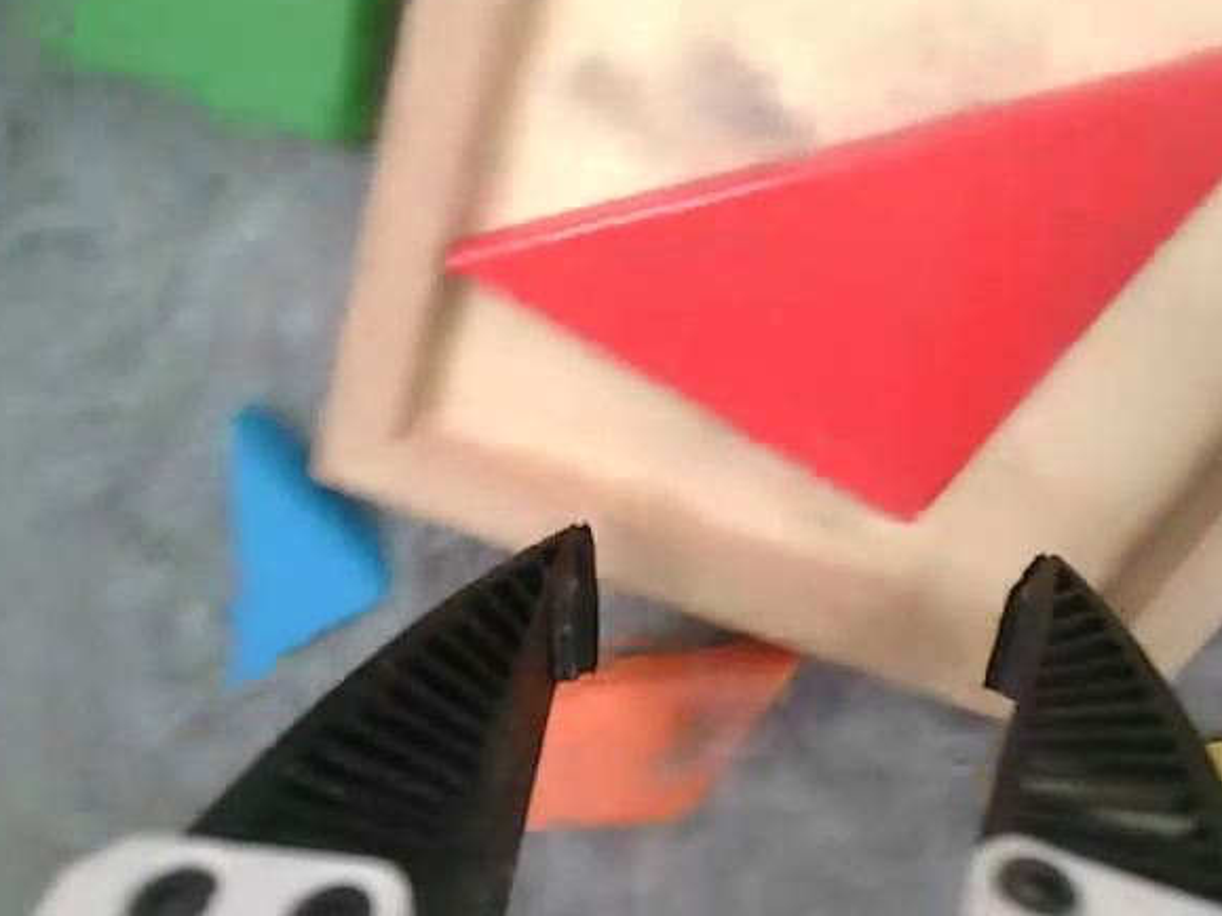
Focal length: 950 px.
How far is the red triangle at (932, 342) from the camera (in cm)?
12.6
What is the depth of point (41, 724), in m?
0.178
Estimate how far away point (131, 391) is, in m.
0.143
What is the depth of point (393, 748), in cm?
8.7
